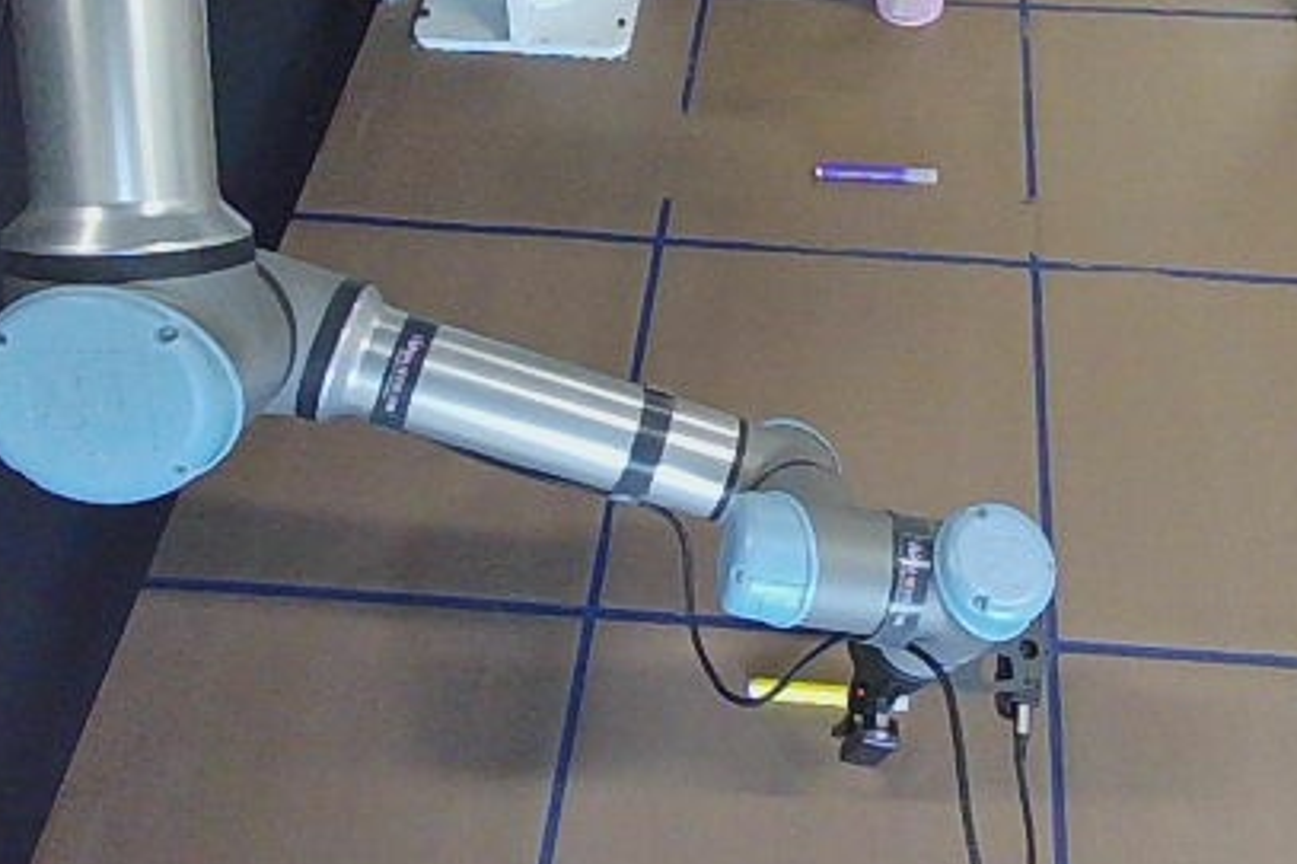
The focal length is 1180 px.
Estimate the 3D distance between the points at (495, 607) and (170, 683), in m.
0.270
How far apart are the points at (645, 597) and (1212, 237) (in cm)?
69.8
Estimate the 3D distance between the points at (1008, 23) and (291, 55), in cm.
89.0
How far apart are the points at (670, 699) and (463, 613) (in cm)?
19.9
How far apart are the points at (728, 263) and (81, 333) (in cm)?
72.5
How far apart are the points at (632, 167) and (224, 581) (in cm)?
57.4
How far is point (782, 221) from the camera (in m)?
1.268
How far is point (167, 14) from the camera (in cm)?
57.7
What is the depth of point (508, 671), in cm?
99.8
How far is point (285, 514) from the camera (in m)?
1.075
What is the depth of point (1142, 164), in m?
1.316
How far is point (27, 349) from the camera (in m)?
0.555
